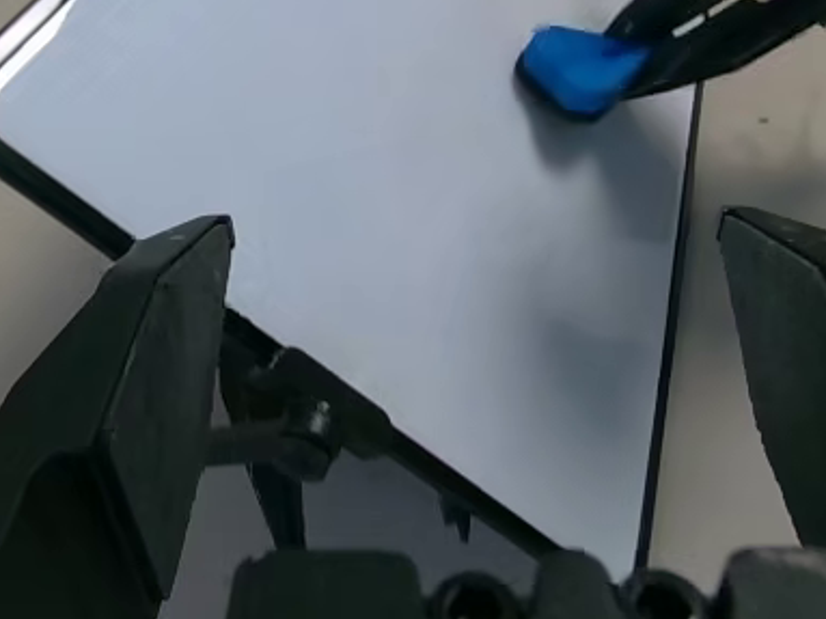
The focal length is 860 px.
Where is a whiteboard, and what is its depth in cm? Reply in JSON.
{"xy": [290, 59], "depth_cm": 21.0}
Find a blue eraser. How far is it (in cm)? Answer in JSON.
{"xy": [581, 70], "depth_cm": 27.1}
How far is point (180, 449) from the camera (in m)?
0.10
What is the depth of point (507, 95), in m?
0.27
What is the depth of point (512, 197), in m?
0.25
